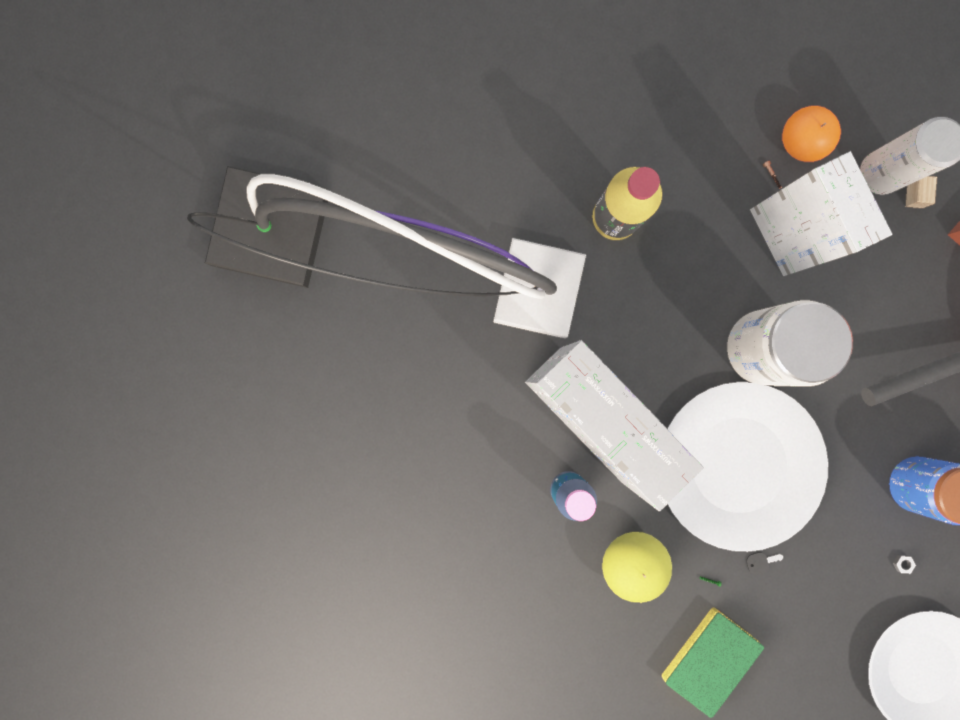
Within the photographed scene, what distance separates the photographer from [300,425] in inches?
38.11

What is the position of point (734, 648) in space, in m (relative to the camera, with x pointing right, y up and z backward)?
(0.296, -0.335, -0.934)

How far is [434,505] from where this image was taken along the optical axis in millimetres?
965

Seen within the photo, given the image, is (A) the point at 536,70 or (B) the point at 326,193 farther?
(A) the point at 536,70

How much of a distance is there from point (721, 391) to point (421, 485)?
373mm

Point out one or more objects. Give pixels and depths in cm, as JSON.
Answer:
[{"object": "bottle", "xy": [573, 496], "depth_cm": 84.2}, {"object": "jar", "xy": [790, 344], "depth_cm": 82.1}]

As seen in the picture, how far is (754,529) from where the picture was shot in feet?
3.121

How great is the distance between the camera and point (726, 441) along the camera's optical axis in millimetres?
961

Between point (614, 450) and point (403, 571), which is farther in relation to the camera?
point (403, 571)

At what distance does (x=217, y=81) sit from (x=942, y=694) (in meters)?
1.137

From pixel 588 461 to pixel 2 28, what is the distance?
88.5cm

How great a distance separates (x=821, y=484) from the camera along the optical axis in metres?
0.946

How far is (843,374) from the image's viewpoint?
96.6 cm

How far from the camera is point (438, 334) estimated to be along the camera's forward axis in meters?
0.969

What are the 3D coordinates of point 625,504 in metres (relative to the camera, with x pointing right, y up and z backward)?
(0.174, -0.173, -0.964)

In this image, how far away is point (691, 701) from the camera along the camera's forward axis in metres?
0.933

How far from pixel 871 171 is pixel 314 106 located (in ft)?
2.180
